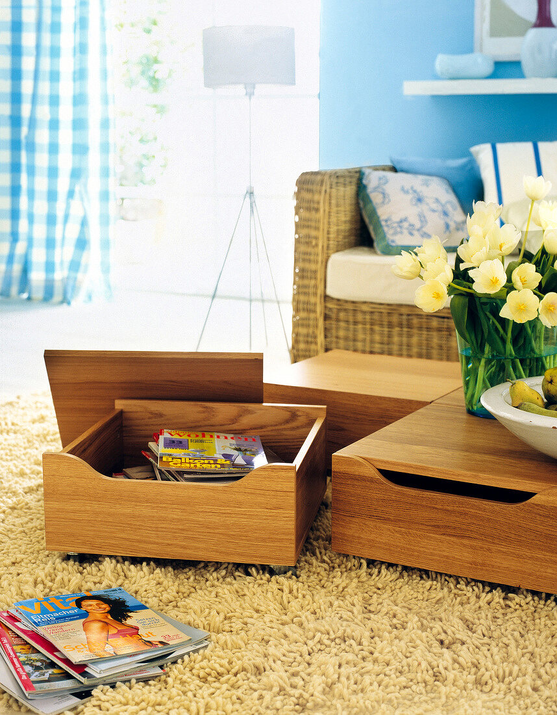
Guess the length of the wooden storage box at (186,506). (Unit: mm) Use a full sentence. The longest side of the wooden storage box at (186,506) is approximately 600 millimeters.
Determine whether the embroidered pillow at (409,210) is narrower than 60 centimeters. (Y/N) Y.
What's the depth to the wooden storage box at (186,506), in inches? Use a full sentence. The camera sees the wooden storage box at (186,506) at a depth of 99.8 inches.
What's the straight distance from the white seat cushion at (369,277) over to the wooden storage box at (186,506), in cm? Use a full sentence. The white seat cushion at (369,277) and the wooden storage box at (186,506) sit about 132.4 centimeters from each other.
